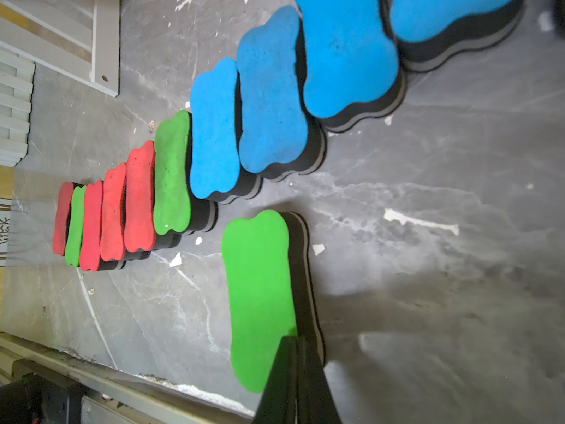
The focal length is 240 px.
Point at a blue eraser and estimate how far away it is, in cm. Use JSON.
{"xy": [354, 87], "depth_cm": 9.3}
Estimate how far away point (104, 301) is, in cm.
21.6
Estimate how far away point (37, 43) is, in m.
0.20
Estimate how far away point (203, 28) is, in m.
0.17
